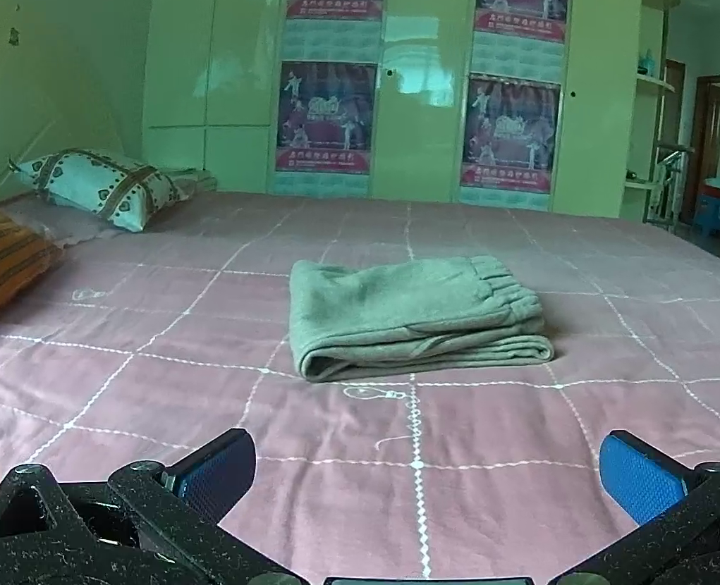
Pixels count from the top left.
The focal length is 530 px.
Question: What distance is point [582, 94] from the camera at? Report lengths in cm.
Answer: 199 cm.

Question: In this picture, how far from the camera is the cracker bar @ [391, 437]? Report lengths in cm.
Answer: No cracker bar visible.

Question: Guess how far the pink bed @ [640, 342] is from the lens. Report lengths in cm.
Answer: 61 cm.

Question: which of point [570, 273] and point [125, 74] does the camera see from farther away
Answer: Point [125, 74].

